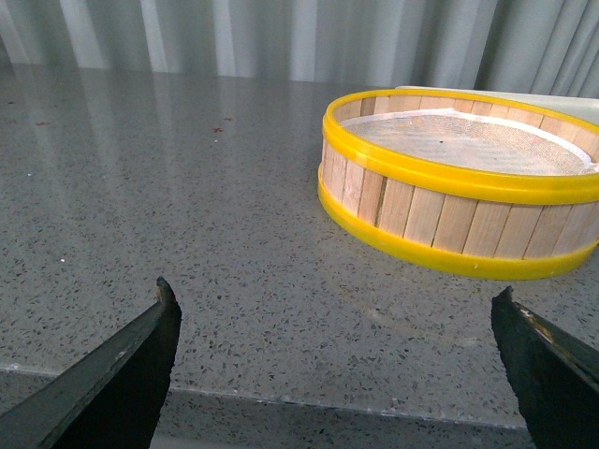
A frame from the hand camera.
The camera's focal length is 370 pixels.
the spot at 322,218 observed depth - 0.284 meters
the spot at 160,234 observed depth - 0.255 meters
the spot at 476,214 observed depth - 0.210 meters
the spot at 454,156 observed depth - 0.328 meters
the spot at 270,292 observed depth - 0.211 meters
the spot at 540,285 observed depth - 0.226 meters
